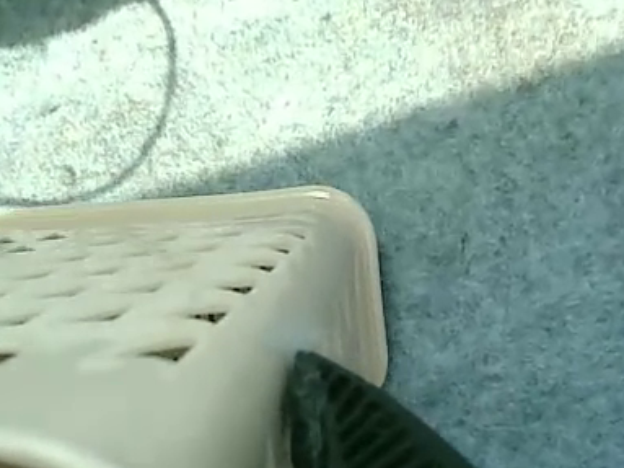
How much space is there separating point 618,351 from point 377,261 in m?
0.081

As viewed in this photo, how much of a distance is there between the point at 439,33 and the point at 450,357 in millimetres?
107

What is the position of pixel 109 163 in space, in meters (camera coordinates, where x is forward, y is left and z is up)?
(0.258, 0.071, 0.025)

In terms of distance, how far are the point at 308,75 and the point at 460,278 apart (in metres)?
0.084

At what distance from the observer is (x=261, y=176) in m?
0.250

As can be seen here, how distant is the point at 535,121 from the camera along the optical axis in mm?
236

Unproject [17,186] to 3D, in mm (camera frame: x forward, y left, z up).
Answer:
(264, 105, 17)

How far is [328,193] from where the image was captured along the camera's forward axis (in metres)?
0.245

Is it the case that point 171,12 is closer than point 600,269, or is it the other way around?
point 600,269

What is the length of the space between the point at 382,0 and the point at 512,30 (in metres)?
0.044

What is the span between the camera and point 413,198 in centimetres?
24.2

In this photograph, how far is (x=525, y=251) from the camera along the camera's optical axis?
23.6cm

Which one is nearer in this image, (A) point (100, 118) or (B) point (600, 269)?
(B) point (600, 269)

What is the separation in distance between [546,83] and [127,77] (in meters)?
0.142

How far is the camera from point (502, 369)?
23.7 centimetres

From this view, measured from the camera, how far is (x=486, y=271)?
23.8 centimetres

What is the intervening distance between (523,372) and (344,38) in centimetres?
12.5

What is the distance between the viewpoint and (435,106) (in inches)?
9.48

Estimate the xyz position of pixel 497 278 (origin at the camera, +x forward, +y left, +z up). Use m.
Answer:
(0.237, -0.060, -0.014)

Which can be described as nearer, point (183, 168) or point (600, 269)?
point (600, 269)

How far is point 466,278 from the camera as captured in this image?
239mm
